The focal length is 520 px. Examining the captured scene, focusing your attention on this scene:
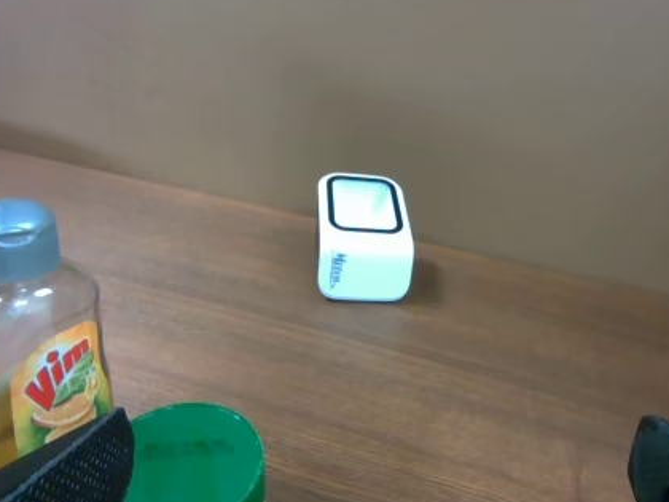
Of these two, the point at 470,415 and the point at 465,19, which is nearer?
the point at 470,415

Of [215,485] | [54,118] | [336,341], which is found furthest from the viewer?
[54,118]

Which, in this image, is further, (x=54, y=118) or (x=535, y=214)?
(x=54, y=118)

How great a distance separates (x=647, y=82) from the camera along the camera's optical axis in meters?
0.485

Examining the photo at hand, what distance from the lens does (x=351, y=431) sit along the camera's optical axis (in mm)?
345

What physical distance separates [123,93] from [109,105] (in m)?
0.031

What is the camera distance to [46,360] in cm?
23.3

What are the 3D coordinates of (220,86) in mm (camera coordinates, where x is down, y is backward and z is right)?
(-199, -639, -136)

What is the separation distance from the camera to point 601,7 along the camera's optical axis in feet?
1.552

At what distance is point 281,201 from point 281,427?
38.1 cm

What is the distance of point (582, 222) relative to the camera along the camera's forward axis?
1.845 ft

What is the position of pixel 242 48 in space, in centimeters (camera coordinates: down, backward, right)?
(-23.5, -61.0, -10.5)

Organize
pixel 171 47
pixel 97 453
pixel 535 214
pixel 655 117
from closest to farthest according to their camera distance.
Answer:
pixel 97 453 → pixel 655 117 → pixel 535 214 → pixel 171 47

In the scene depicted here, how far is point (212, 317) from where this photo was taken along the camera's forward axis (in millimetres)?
448

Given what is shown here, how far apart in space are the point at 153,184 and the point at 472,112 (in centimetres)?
42.7

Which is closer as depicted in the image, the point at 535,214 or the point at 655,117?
the point at 655,117

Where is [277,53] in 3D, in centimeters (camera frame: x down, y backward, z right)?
(-22.6, -59.8, -6.3)

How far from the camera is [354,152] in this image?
0.616 meters

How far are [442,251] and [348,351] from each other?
0.234 m

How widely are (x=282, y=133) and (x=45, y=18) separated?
0.338m

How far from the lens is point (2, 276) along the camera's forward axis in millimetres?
216

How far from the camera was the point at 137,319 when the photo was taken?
43.7 cm
